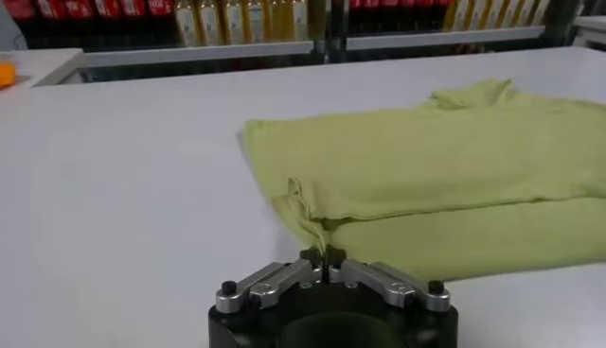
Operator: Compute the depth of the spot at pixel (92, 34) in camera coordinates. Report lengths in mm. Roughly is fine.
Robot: 904
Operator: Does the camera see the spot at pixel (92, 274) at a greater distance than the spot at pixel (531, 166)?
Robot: No
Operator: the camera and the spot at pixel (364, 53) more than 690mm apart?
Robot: Yes
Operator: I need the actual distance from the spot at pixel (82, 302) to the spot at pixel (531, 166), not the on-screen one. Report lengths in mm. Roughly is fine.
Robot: 419
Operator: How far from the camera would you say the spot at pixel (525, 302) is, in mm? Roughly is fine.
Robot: 206
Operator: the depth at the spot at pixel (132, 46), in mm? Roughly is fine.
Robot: 943
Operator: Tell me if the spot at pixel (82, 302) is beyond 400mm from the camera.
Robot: No
